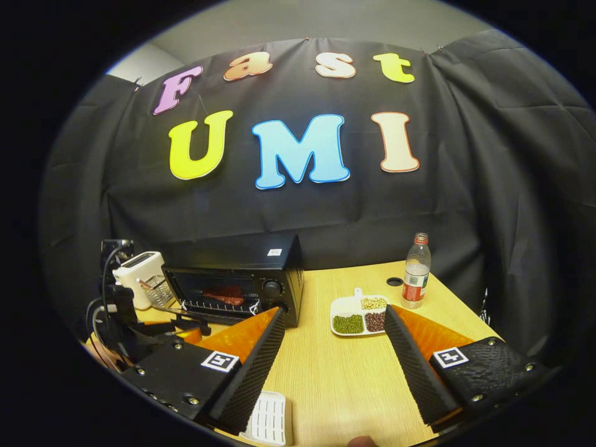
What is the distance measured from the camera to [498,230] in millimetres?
482

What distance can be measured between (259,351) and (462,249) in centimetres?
87.9

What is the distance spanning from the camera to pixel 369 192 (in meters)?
0.669

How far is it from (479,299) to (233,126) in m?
1.419

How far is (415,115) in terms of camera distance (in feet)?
2.006

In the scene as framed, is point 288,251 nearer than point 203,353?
No

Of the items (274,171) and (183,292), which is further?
(274,171)

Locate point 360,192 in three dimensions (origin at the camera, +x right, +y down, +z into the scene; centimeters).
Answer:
(21.7, -12.7, 67.3)

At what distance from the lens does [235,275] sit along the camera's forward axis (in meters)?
0.382

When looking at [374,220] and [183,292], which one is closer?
[183,292]

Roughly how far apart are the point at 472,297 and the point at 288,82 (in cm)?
136.8

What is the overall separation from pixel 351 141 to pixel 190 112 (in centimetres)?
75.7

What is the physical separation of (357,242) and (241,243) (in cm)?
40.1

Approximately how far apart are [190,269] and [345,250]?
0.520 m

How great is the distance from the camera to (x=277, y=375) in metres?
0.264

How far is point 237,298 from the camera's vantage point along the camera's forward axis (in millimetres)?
436

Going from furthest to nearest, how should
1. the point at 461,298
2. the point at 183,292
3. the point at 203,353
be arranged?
the point at 461,298
the point at 183,292
the point at 203,353

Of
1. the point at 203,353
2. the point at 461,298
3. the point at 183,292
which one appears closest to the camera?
the point at 203,353

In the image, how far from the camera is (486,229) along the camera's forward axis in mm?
547

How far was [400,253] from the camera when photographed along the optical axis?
675 mm

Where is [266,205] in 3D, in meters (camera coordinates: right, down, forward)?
(-0.118, -0.073, 0.724)

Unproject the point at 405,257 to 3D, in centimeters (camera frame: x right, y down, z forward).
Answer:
(40.5, 15.1, 67.4)

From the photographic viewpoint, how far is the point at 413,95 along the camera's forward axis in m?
0.601
